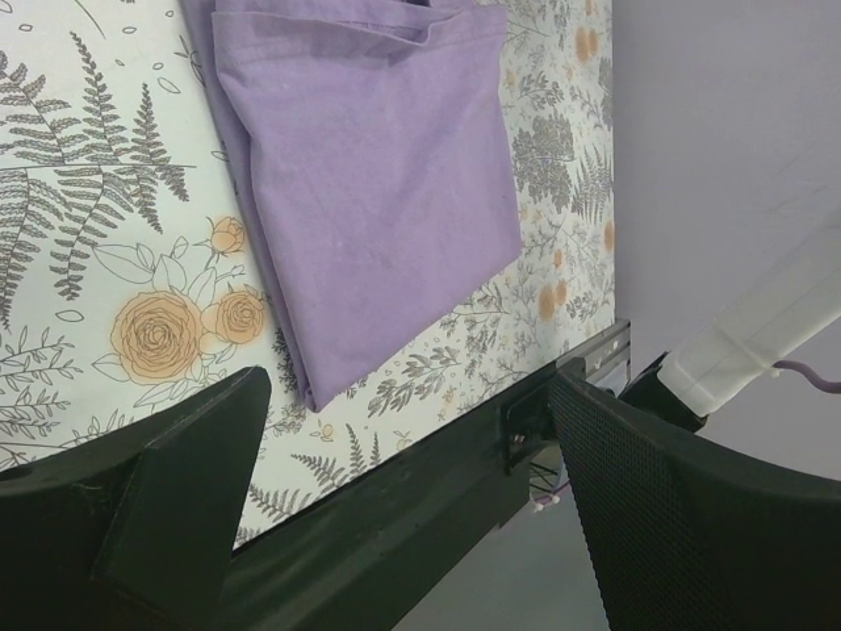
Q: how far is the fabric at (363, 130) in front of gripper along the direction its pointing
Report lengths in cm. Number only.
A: 19.1
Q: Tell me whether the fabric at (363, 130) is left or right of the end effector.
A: left
